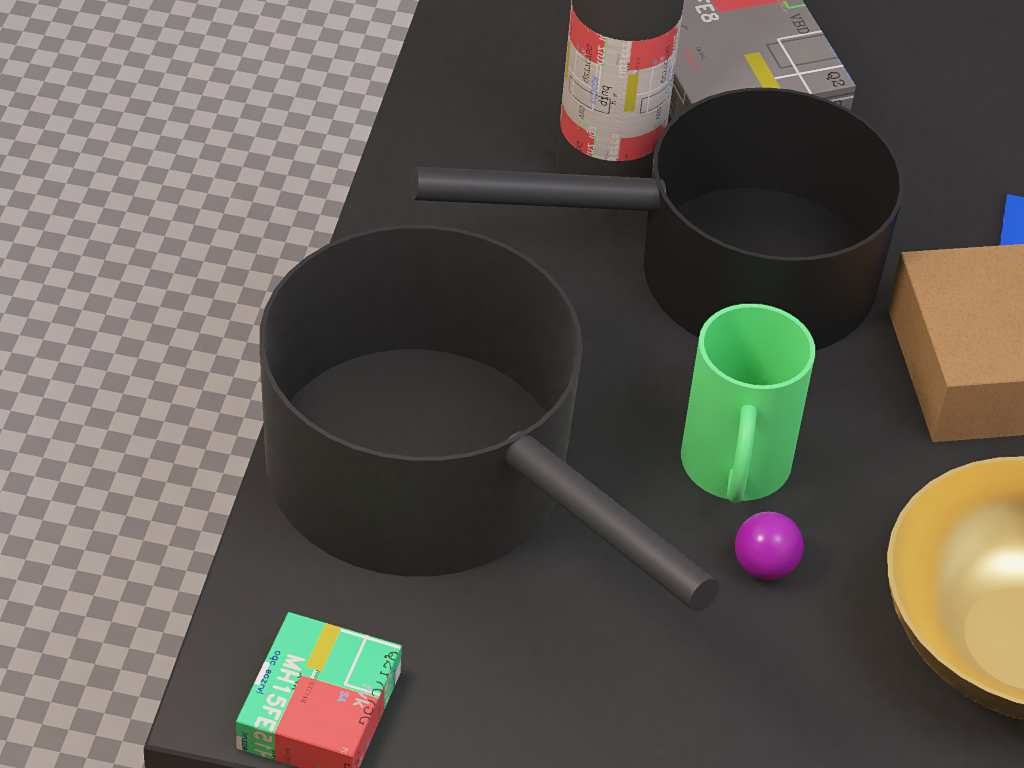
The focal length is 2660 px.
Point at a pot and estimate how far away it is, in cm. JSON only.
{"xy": [743, 198], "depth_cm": 190.8}
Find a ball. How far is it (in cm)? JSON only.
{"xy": [769, 545], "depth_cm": 165.0}
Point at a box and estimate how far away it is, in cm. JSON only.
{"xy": [318, 695], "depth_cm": 156.5}
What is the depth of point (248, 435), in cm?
267.9
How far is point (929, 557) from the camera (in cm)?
166.8
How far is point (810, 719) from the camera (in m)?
1.609
